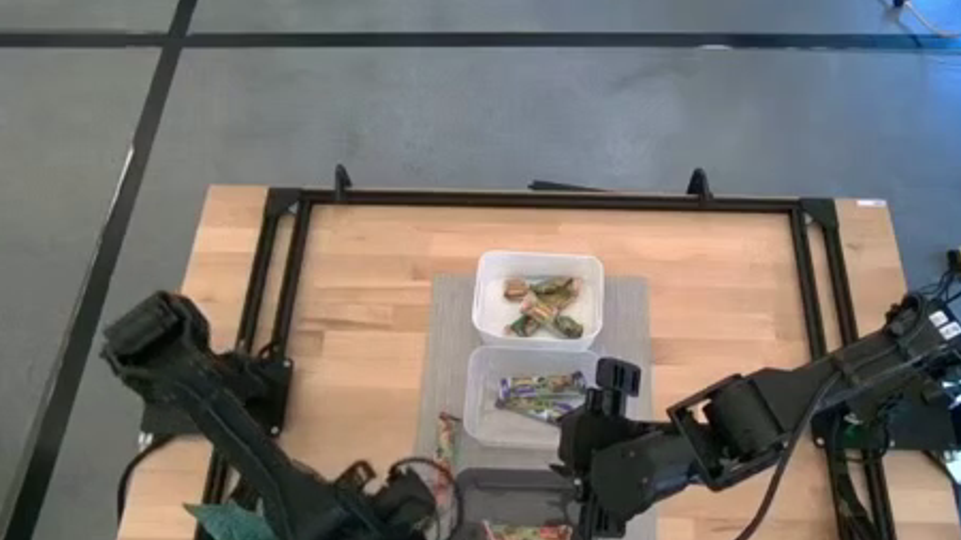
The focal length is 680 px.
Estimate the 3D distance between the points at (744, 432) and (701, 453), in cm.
4.1
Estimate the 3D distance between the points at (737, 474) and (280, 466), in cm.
42.1
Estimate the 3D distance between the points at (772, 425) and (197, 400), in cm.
51.6
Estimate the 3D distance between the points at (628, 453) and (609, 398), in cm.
14.8
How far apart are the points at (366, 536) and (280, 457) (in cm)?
11.8
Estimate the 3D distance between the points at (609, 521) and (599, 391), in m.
0.131
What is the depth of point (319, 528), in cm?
64.8
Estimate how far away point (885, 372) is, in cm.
59.8
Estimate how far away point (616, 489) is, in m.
0.578
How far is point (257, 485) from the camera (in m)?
0.643
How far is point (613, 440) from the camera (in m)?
0.655
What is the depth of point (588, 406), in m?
0.717
